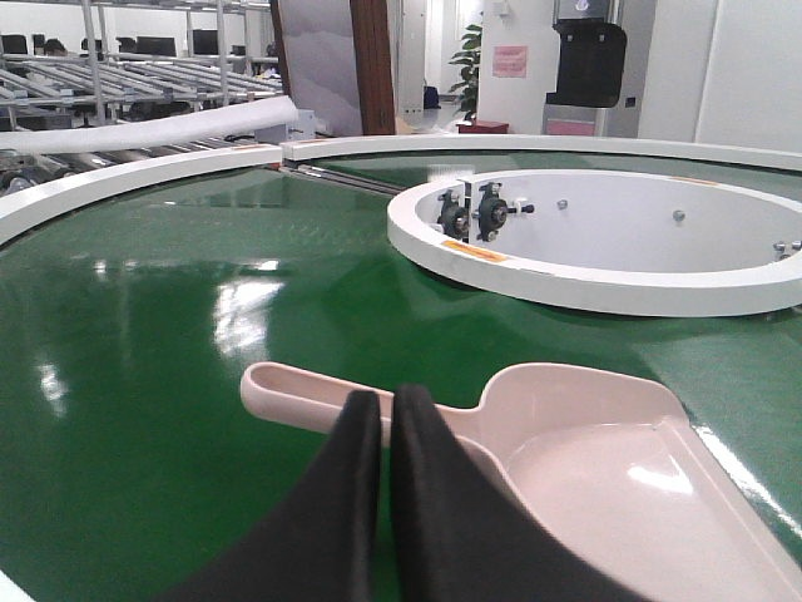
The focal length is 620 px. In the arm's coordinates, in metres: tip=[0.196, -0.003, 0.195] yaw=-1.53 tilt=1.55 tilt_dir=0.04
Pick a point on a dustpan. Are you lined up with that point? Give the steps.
Dustpan: at (603, 464)
Spot straight below the gripper: (385, 427)
Error right in the picture ≈ 0.138 m
Error up in the picture ≈ 0.209 m (as if seen from straight overhead; perspective puts the point's pixel below the landing spot)
Picture right, in the arm's axes = (cos(yaw), sin(yaw)) = (cos(-1.53), sin(-1.53)) = (0.041, -0.999)
Picture up, in the arm's axes = (-sin(yaw), cos(yaw)) = (0.999, 0.041)
Move = error right × picture right + error up × picture up = 0.138 × (0.041, -0.999) + 0.209 × (0.999, 0.041) = (0.214, -0.129) m
Target = tip + move = (0.196, -0.003) + (0.214, -0.129) = (0.410, -0.132) m
Length of the move = √(0.214² + (-0.129)²) = 0.250 m
Lined up (within 0.02 m)? 0.250 ≥ 0.02, so no
